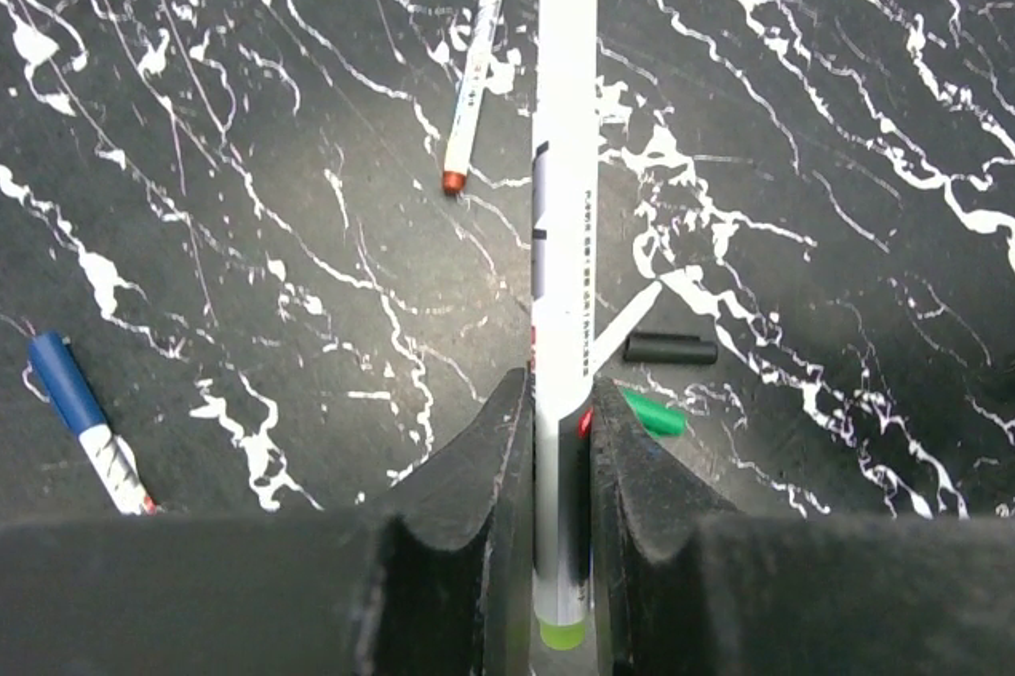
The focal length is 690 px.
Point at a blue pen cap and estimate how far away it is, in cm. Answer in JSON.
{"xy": [50, 357], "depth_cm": 26.2}
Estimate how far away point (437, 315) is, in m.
0.298
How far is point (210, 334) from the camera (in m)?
0.282
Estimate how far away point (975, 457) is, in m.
0.326
